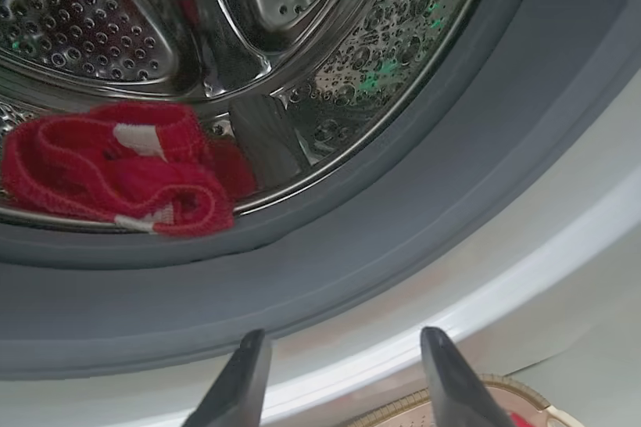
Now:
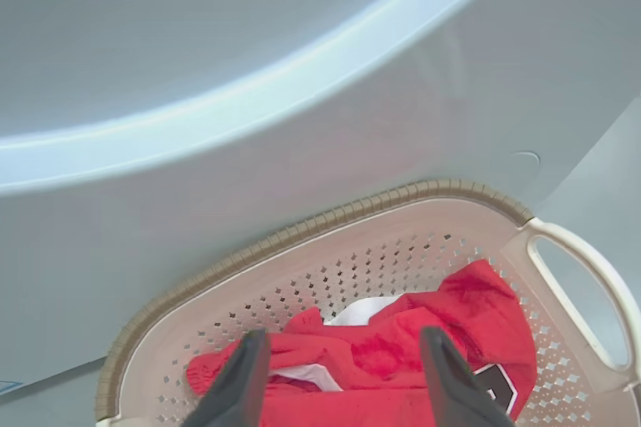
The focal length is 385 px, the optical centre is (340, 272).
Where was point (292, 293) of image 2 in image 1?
out of view
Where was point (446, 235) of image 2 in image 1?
hidden
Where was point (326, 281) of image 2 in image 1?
out of view
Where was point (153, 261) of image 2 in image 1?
out of view
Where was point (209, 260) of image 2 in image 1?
out of view
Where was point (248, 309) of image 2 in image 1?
out of view
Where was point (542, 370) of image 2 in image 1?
out of view
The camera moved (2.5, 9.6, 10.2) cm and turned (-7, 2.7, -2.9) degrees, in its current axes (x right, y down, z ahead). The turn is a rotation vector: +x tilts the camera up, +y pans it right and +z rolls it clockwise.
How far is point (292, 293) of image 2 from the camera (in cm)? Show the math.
Match in image 1: out of view, so can't triangulate
Depth by eye ≈ 23.5 cm
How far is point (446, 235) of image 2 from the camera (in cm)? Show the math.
Match in image 1: hidden, so can't triangulate
Depth by eye ≈ 22.8 cm
